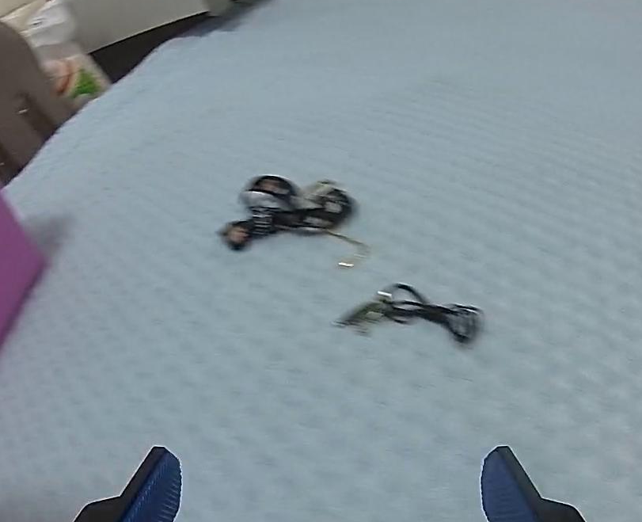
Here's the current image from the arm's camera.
depth of the surface at <42, 285> Answer: 466 millimetres
How far back from the lens is the surface at <24, 222>? Answer: 596 millimetres
depth from camera for the surface at <271, 401> Answer: 289 millimetres
